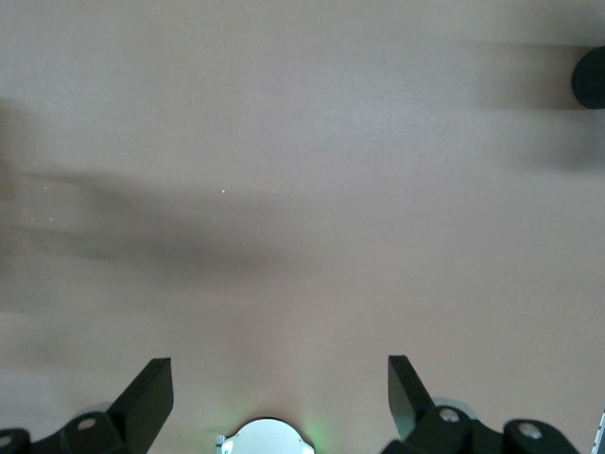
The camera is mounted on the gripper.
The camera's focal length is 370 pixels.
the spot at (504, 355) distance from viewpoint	70.2 centimeters
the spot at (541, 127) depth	61.1 centimeters
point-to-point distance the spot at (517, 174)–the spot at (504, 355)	34.7 centimeters
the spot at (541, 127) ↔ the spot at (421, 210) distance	24.1 centimeters
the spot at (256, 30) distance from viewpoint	58.4 centimeters
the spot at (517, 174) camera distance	62.9 centimeters
